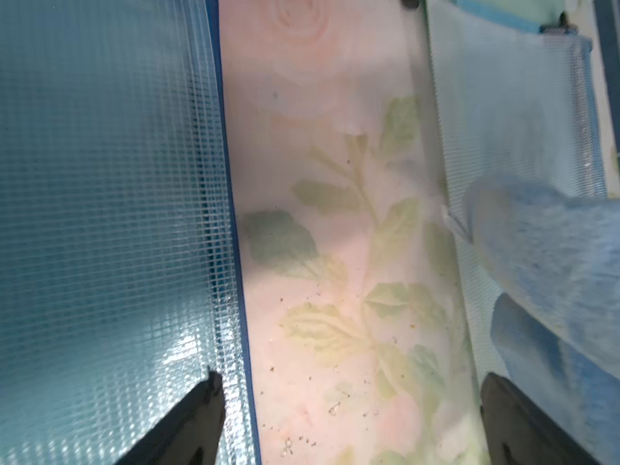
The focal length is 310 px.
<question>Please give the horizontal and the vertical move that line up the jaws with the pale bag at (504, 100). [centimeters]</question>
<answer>right: 13.3 centimetres; up: 4.2 centimetres</answer>
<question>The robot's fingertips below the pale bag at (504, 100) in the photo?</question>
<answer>yes</answer>
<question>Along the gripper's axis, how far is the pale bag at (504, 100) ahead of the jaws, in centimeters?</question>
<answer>around 21.8 centimetres</answer>
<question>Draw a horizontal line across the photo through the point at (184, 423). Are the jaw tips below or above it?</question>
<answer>above</answer>
